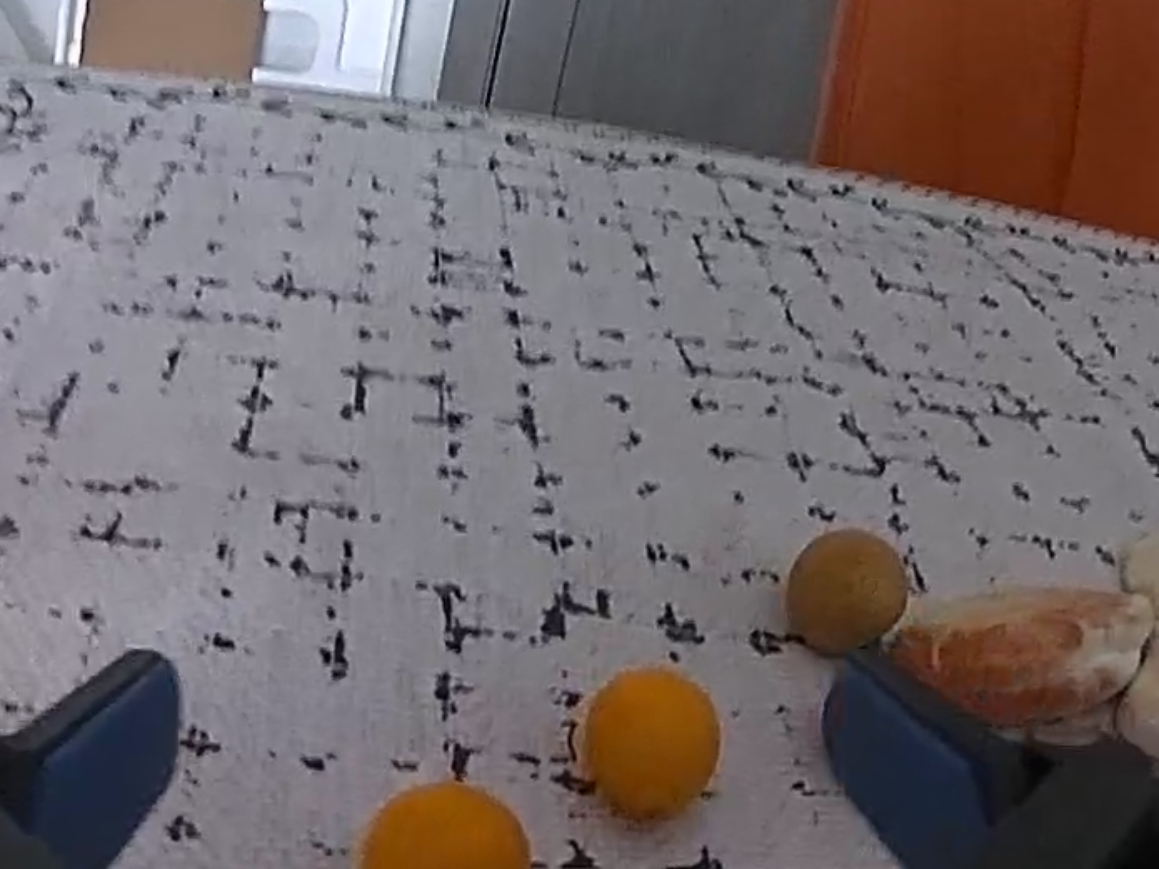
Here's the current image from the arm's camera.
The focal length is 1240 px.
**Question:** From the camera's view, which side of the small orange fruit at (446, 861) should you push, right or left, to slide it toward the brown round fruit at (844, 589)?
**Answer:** left

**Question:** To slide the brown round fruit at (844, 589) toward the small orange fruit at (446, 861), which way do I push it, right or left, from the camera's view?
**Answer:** left

